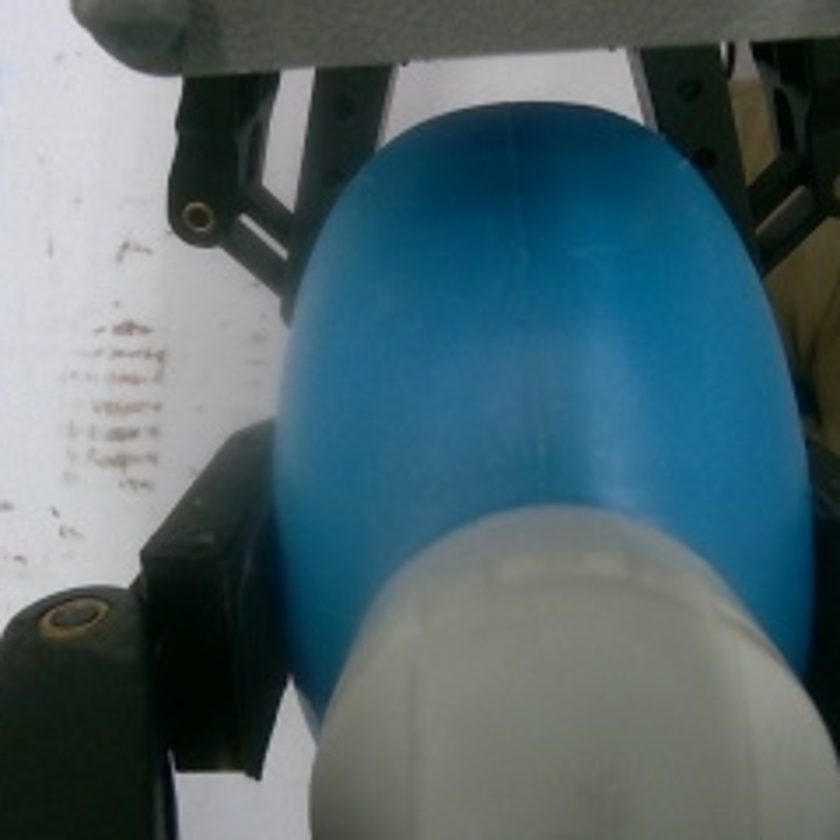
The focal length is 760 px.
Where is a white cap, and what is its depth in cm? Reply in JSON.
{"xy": [572, 701], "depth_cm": 5.0}
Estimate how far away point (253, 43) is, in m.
0.062
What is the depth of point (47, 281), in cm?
32.2
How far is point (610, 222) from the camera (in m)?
0.070
